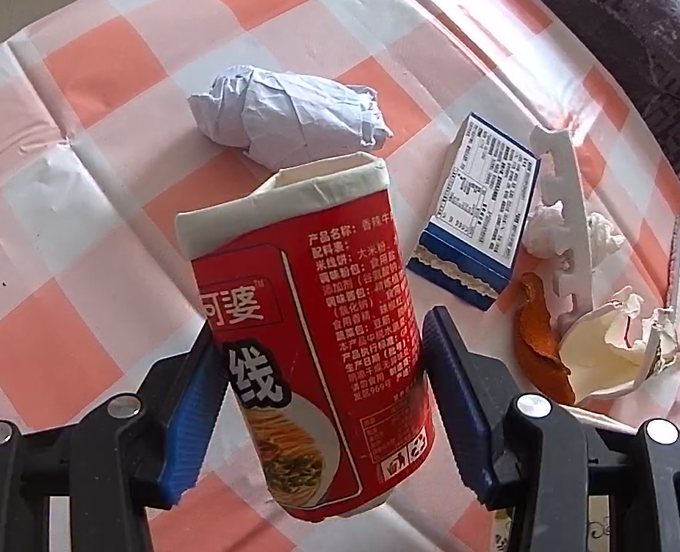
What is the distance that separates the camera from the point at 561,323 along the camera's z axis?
0.813ft

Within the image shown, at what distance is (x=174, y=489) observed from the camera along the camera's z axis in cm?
7.0

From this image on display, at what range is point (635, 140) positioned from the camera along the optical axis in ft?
1.101

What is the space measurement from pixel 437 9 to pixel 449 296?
0.676 feet

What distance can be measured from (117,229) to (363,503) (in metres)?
0.159

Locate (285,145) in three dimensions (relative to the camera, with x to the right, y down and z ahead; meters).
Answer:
(-0.024, -0.056, 0.190)

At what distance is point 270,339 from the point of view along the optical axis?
0.096 m

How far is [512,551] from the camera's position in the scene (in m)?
0.054

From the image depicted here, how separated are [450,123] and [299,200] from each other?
0.207 m

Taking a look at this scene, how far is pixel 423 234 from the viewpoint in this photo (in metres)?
0.223

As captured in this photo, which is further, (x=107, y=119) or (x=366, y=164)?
(x=107, y=119)

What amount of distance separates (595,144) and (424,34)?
0.526 feet

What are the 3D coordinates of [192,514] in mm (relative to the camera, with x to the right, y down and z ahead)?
(-64, 109, 175)

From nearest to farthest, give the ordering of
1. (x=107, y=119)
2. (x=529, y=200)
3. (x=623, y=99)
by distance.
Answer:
(x=107, y=119)
(x=529, y=200)
(x=623, y=99)

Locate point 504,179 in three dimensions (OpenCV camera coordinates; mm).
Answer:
(96, -54, 247)

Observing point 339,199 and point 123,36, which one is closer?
point 339,199

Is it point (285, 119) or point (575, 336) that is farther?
point (575, 336)

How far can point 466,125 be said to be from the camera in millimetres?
249

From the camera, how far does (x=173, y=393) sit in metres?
0.085

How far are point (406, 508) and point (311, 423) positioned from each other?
139 millimetres

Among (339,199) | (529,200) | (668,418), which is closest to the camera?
(339,199)

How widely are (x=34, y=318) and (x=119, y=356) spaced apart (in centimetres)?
4.5

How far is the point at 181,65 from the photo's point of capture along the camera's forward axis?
0.218 meters
